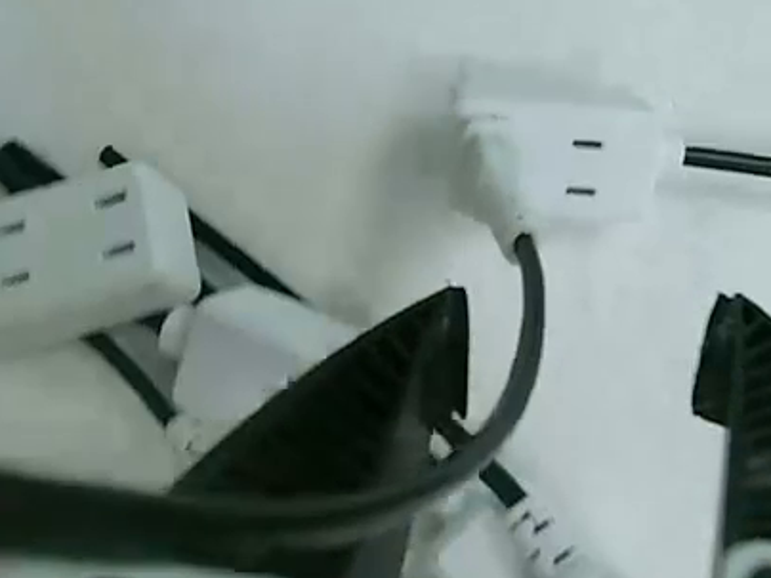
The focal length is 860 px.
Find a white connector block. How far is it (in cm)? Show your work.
Pixel: (54, 264)
Edges: (31, 193), (75, 337)
Size in pixels = √((75 - 31)² + (337 - 193)²) = 151 px
True size ≈ 3.2 cm
Depth = focal length × true size / size in pixels = 860 × 3.2 / 151 = 18.2 cm
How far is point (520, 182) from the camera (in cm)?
18.9
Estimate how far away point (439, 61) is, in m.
0.23
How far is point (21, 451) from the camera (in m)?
0.20
